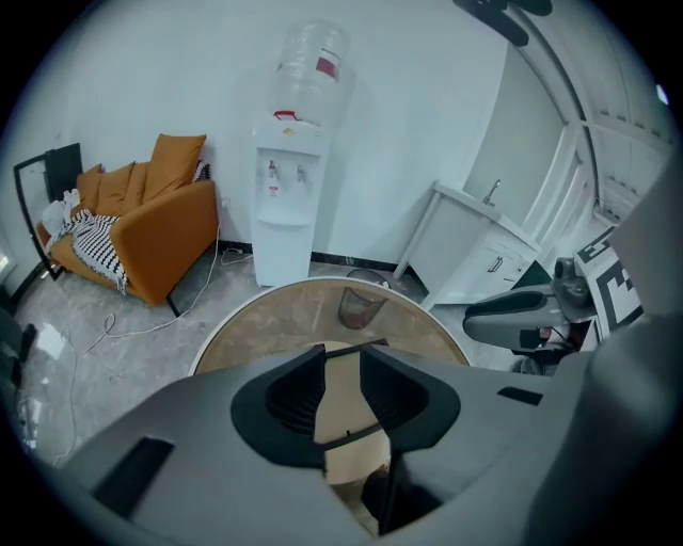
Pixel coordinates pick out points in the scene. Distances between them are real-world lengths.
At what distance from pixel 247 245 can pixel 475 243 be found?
56.45 inches

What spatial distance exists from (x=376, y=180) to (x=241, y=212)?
877 mm

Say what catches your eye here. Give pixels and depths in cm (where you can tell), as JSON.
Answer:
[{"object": "water bottle", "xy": [314, 67]}, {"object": "white dispenser", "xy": [284, 197], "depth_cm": 63.2}]

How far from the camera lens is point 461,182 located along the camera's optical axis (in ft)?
3.077

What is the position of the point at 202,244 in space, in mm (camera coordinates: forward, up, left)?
(777, 145, 853)

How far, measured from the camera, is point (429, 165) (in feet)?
2.810

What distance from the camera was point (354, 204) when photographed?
98.2 centimetres

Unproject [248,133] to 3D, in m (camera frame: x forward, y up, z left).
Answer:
(0.638, 0.730, 0.519)

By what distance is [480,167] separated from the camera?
990 millimetres

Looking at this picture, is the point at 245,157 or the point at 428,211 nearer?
the point at 245,157

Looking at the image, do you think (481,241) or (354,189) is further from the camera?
(354,189)

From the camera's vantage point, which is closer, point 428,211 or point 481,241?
point 481,241

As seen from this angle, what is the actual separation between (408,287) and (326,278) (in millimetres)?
1060

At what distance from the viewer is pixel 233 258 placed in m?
1.024

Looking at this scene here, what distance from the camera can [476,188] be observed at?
1102mm

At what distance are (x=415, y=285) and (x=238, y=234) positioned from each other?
147.1 cm

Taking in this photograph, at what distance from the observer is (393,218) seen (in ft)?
3.529

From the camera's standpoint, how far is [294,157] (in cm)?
52.4
